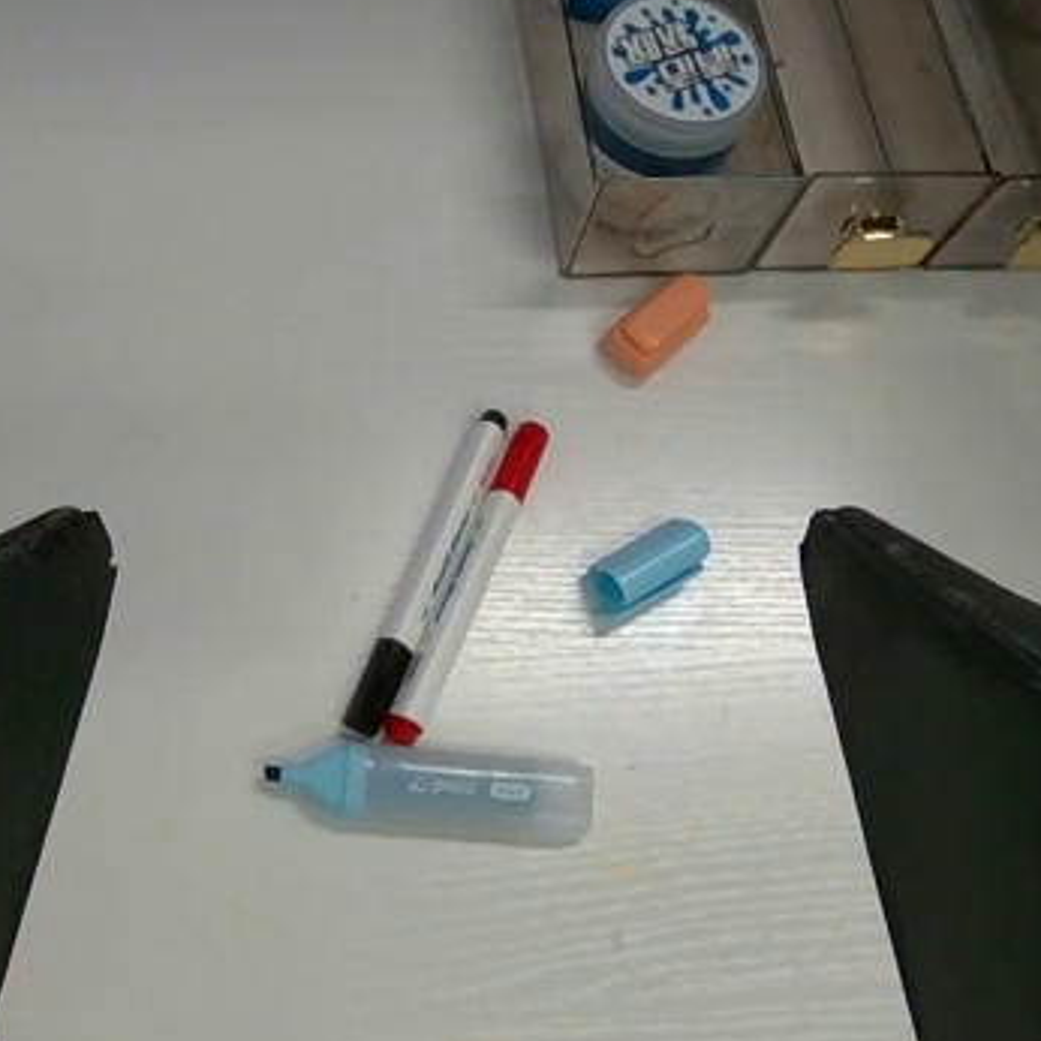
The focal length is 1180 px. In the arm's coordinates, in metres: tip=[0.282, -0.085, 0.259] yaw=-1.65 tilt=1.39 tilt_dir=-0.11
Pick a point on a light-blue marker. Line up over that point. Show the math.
Light-blue marker: at (359, 783)
Spot straight below the gripper: (351, 828)
Offset right in the picture ≈ 0.002 m
Offset up in the picture ≈ 0.012 m
Picture right, in the arm's axes = (cos(yaw), sin(yaw)) = (cos(-1.65), sin(-1.65)) = (-0.079, -0.997)
Picture up, in the arm's axes = (-sin(yaw), cos(yaw)) = (0.997, -0.079)
Move = offset right * picture right + offset up * picture up = 0.002 * (-0.079, -0.997) + 0.012 * (0.997, -0.079) = (0.012, -0.003) m
Goal = tip + move = (0.282, -0.085) + (0.012, -0.003) = (0.294, -0.088) m
Distance to move = sqrt(0.012^2 + (-0.003)^2) = 0.012 m
Lined up before moving (within 0.02 m)? 0.012 < 0.02, so yes
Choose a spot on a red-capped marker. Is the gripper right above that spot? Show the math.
Red-capped marker: at (522, 461)
Spot straight below the gripper: (351, 828)
Offset right in the picture ≈ 0.052 m
Offset up in the picture ≈ 0.125 m
Picture right, in the arm's axes = (cos(yaw), sin(yaw)) = (cos(-1.65), sin(-1.65)) = (-0.079, -0.997)
Picture up, in the arm's axes = (-sin(yaw), cos(yaw)) = (0.997, -0.079)
Move = offset right * picture right + offset up * picture up = 0.052 * (-0.079, -0.997) + 0.125 * (0.997, -0.079) = (0.121, -0.062) m
Goal = tip + move = (0.282, -0.085) + (0.121, -0.062) = (0.403, -0.147) m
Distance to move = sqrt(0.121^2 + (-0.062)^2) = 0.136 m
Lined up (within 0.02 m)? 0.136 >= 0.02, so no
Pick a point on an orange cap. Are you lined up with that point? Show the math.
Orange cap: at (660, 326)
Spot straight below the gripper: (351, 828)
Offset right in the picture ≈ 0.104 m
Offset up in the picture ≈ 0.179 m
Picture right, in the arm's axes = (cos(yaw), sin(yaw)) = (cos(-1.65), sin(-1.65)) = (-0.079, -0.997)
Picture up, in the arm's axes = (-sin(yaw), cos(yaw)) = (0.997, -0.079)
Move = offset right * picture right + offset up * picture up = 0.104 * (-0.079, -0.997) + 0.179 * (0.997, -0.079) = (0.170, -0.118) m
Goal = tip + move = (0.282, -0.085) + (0.170, -0.118) = (0.452, -0.203) m
Distance to move = sqrt(0.170^2 + (-0.118)^2) = 0.207 m
Lined up (within 0.02 m)? 0.207 >= 0.02, so no
